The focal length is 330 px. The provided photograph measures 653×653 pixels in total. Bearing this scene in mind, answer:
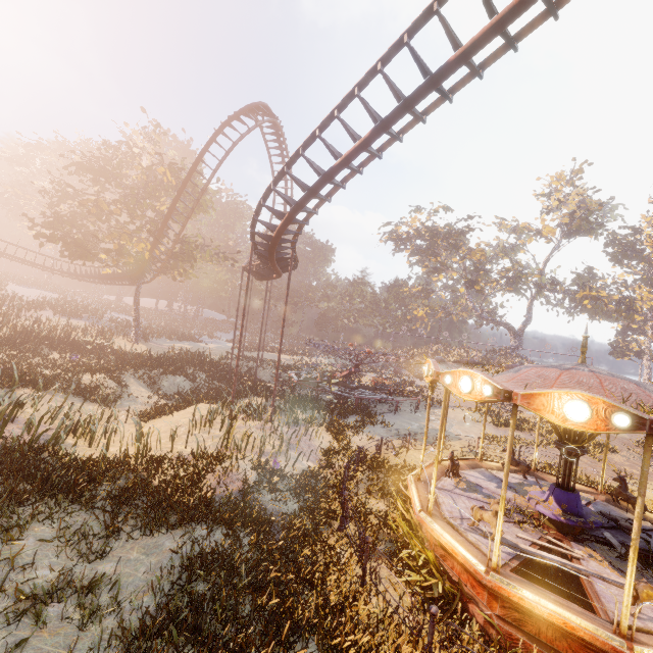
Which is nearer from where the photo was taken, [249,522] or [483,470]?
[249,522]

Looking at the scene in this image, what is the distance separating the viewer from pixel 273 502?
33.1 ft

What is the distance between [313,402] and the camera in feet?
79.5

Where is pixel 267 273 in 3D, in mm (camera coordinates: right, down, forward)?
(-4307, -3857, 23969)

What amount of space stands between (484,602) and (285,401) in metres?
16.8

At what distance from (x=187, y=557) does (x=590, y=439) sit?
9.81 meters

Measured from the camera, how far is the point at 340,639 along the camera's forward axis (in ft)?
18.1

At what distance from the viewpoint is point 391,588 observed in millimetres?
8000

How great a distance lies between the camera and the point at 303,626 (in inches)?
220

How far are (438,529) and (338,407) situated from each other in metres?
15.0

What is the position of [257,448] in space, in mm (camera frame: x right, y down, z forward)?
(-2848, 5041, 13500)

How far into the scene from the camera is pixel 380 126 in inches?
399

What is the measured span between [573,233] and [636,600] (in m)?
59.6

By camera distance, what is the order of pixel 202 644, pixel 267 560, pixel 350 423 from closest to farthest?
pixel 202 644, pixel 267 560, pixel 350 423

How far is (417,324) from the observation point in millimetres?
61875

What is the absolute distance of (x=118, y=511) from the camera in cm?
813

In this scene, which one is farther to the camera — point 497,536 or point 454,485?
point 454,485

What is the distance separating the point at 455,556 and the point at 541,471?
7415 millimetres

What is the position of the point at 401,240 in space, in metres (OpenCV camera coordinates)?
(12.01, -13.81, 52.28)

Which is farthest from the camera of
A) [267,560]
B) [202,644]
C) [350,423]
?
[350,423]

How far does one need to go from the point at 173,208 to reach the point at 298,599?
27.9 m

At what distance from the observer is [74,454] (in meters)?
9.84
